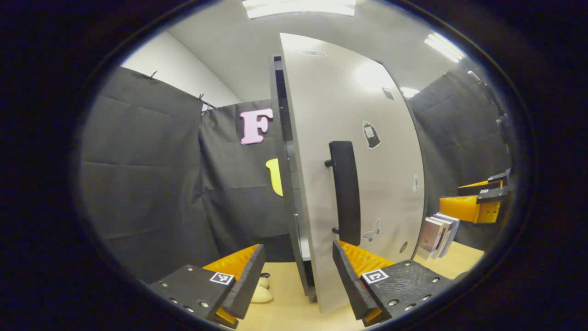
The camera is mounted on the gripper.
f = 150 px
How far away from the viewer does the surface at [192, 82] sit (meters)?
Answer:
1.29 metres.
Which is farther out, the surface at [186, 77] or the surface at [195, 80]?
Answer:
The surface at [195, 80].
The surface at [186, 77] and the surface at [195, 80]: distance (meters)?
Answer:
0.19 metres.
